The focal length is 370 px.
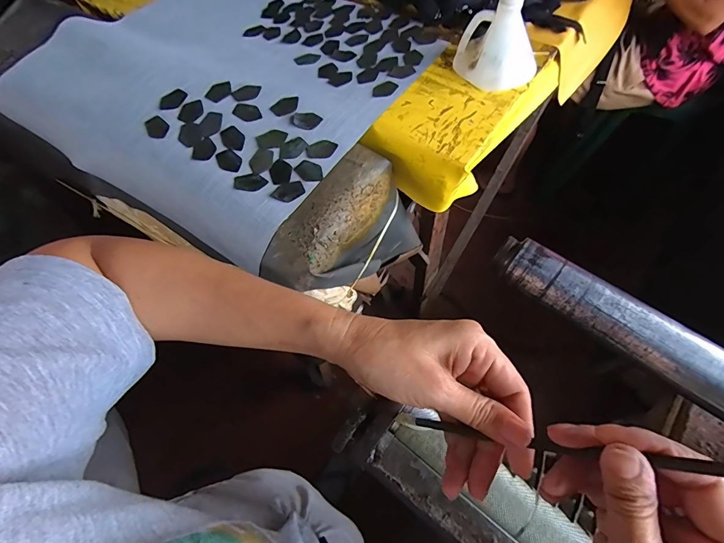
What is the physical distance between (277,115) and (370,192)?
0.235 m

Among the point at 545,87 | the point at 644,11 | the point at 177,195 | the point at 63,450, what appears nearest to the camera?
the point at 63,450

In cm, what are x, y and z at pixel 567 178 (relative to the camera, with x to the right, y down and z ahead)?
(80.5, -36.5, 146.0)

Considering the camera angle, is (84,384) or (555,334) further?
(555,334)

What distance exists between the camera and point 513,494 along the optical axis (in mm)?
254

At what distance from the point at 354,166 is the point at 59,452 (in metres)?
0.563

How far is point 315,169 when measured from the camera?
660 mm

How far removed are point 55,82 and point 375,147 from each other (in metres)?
0.696

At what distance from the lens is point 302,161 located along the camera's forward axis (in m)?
0.667

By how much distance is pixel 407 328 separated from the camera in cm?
22.4

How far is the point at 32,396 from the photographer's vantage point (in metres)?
0.177

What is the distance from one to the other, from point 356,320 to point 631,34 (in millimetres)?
1352

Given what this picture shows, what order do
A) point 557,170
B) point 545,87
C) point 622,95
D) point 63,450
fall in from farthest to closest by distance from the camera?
point 557,170 > point 622,95 > point 545,87 > point 63,450

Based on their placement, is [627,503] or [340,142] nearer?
[627,503]

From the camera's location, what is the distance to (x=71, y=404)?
20.4 centimetres

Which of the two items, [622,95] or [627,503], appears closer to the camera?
[627,503]

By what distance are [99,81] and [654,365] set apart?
3.258 ft

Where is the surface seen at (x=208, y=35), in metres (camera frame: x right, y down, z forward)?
(-0.348, -0.537, 0.847)

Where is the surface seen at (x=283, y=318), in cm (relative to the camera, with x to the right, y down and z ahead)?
(-5.1, 3.0, 24.0)

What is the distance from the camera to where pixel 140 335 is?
0.844 feet

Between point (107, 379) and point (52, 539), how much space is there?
98mm

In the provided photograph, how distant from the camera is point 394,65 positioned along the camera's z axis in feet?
2.613

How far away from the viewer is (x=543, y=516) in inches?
9.77
